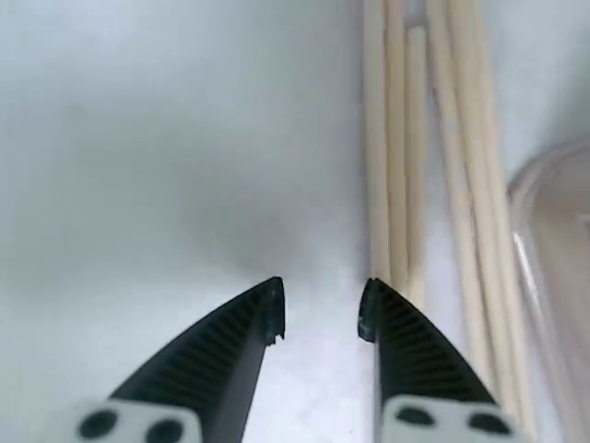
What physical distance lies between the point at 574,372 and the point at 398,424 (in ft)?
0.386

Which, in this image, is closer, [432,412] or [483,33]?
[432,412]

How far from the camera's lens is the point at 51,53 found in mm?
120

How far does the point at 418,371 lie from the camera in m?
0.090

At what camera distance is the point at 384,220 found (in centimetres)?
13.8

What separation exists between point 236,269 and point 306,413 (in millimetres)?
62

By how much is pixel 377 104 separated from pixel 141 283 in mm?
96

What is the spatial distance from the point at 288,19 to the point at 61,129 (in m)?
0.075

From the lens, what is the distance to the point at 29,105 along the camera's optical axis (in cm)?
12.3

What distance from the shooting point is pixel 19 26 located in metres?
0.116

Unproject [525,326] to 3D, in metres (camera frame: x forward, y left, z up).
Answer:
(0.149, -0.079, -0.037)

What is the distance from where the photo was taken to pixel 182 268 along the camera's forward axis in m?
0.139

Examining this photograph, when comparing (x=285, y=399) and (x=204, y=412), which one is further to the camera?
(x=285, y=399)

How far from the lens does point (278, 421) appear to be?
6.15 inches

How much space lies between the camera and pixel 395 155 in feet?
0.439

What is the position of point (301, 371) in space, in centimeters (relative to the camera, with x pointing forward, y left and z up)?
(15.2, 0.1, -5.5)

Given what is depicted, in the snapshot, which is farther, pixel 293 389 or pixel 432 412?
pixel 293 389

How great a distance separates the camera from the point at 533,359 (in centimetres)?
15.3

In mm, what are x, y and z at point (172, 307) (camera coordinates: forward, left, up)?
(142, 45, -29)

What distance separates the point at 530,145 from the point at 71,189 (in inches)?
5.81

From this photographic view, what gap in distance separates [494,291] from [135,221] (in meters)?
0.123
